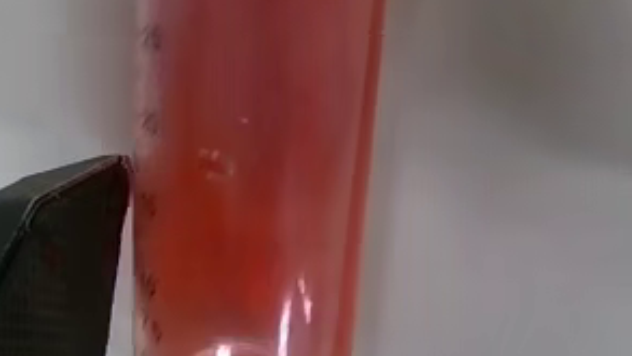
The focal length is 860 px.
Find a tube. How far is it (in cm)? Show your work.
Pixel: (270, 11)
Edge pixels: (140, 9), (383, 30)
Span in pixels = sqrt((383 - 140)**2 + (30 - 9)**2) = 244 px
Actual span ~ 2.6 cm
Distance = focal length * actual span / span in pixels = 860 * 2.6 / 244 = 9.2 cm
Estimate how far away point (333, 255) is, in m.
0.099
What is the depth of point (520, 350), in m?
0.111
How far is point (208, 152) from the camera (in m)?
0.092
